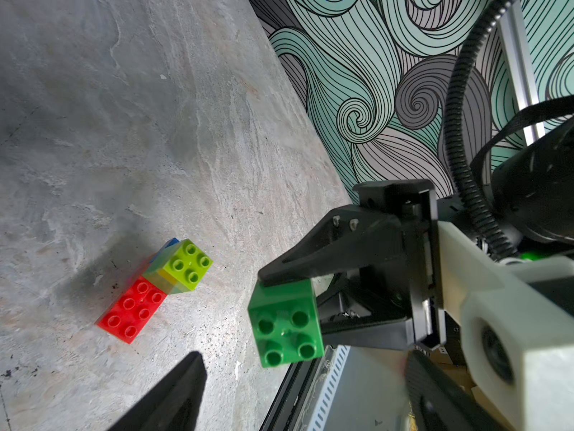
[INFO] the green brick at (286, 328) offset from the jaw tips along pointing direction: 23 millimeters
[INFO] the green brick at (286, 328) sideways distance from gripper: Left: 10 millimeters
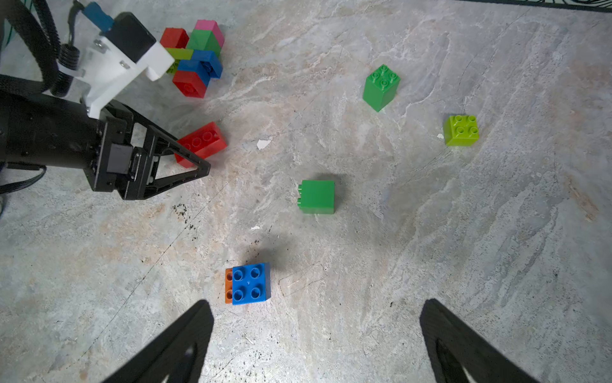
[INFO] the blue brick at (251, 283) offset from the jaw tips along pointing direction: 83 millimeters
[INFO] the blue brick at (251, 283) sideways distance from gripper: Left: 59 millimeters
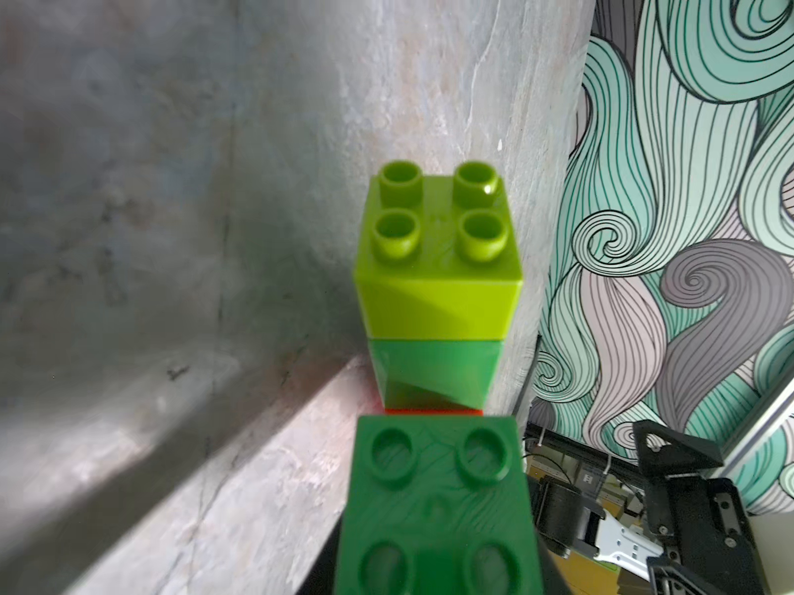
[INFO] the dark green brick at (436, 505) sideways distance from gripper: Right: 1 millimeter
